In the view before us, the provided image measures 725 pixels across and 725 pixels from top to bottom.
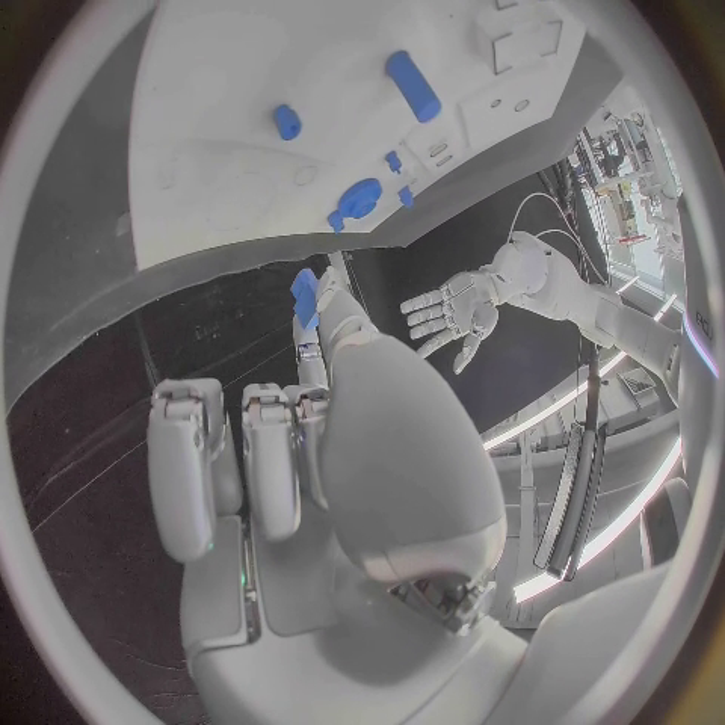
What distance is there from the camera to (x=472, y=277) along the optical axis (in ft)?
1.076

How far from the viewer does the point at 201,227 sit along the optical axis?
130 mm

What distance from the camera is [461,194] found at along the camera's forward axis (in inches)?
15.74

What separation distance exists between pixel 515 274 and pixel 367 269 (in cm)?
84.5

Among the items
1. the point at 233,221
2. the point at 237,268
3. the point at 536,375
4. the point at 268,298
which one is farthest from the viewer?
the point at 536,375

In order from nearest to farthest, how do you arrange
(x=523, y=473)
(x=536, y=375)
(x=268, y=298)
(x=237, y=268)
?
(x=237, y=268)
(x=268, y=298)
(x=536, y=375)
(x=523, y=473)

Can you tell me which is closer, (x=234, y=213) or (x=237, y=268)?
(x=234, y=213)

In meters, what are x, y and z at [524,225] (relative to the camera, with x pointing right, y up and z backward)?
(0.817, 0.529, -0.697)

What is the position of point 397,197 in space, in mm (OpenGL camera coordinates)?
(72, 225, -298)

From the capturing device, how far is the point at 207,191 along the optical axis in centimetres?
10.3

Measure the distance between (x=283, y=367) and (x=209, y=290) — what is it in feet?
1.135

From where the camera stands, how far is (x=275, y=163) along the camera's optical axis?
0.401 feet

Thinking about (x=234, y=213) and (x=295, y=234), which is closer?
(x=234, y=213)

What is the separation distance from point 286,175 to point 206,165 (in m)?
0.072

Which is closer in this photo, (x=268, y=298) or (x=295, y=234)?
(x=295, y=234)

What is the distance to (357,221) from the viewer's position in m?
0.315

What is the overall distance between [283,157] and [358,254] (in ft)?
3.159

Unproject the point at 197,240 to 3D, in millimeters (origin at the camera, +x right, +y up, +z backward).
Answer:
(-144, 89, -139)

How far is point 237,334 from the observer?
0.627 meters

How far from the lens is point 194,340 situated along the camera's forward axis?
530 millimetres

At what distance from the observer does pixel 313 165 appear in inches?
5.79

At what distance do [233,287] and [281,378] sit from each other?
1.036ft

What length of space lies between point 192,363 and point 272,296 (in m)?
0.343
